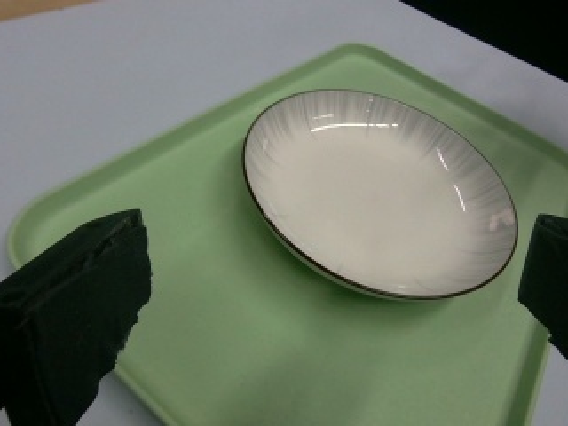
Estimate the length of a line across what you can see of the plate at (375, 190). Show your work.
True span: about 17.5 cm
Edges: (255, 121), (502, 269)
Span in pixels = sqrt((502 - 255)^2 + (269 - 121)^2) = 288 px
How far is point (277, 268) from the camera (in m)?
0.224
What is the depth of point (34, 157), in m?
0.240
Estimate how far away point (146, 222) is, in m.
0.224
